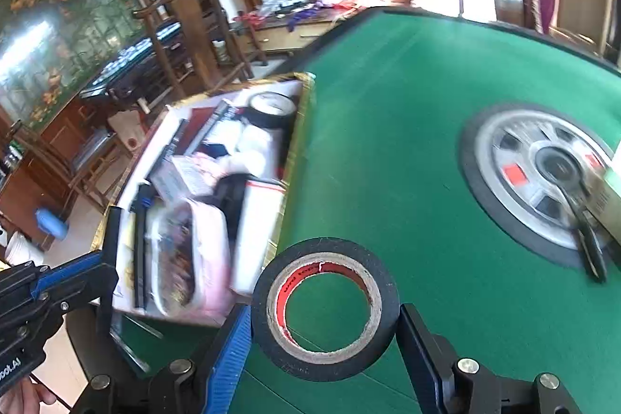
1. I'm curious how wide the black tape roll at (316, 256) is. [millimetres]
60
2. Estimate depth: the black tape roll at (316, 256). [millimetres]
125
